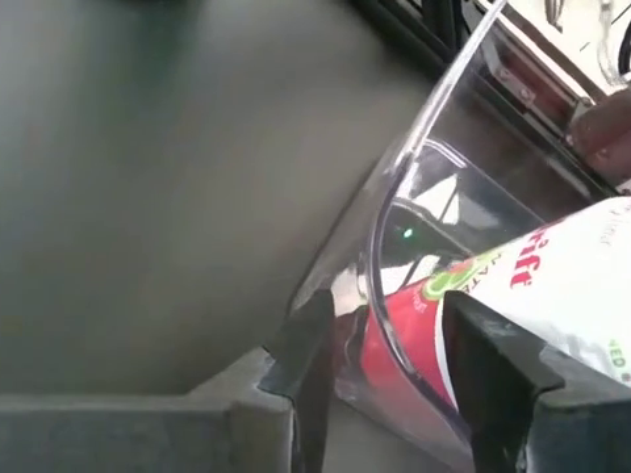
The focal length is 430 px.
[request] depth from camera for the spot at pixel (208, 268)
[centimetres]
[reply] Approx. 16.3 centimetres
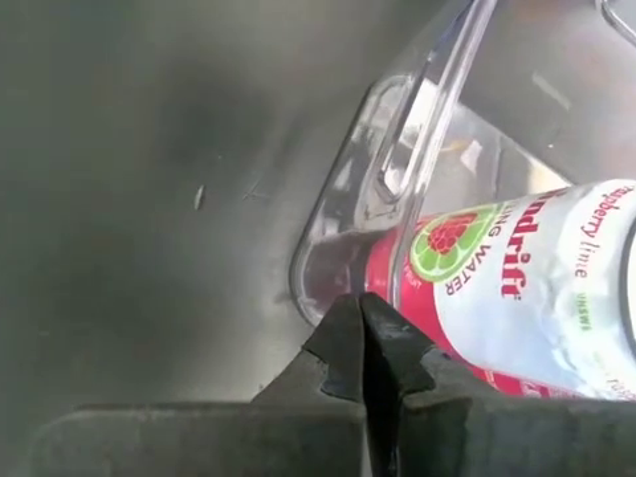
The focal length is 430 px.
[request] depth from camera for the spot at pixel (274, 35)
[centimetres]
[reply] Approx. 20.7 centimetres
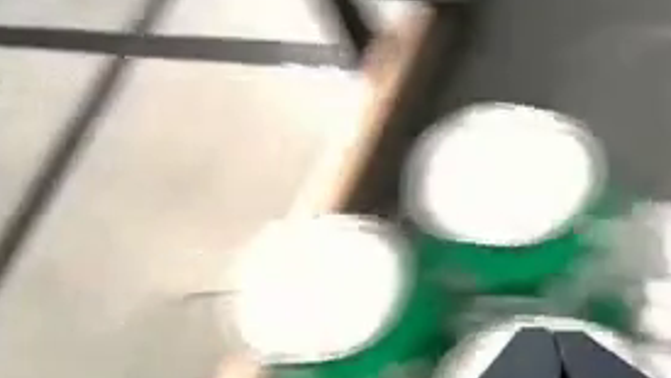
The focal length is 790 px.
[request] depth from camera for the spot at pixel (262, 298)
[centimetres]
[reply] Approx. 27.1 centimetres
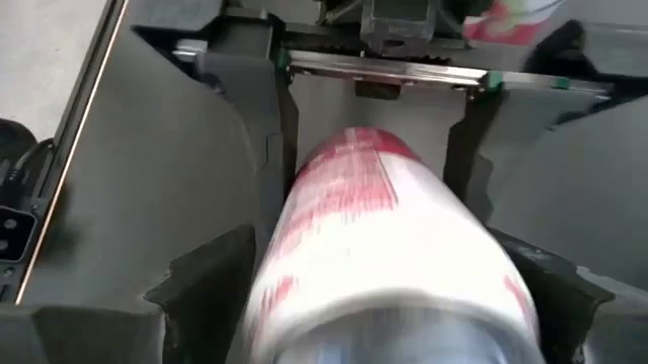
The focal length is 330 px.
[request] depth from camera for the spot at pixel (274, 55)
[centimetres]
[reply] Approx. 11.3 centimetres
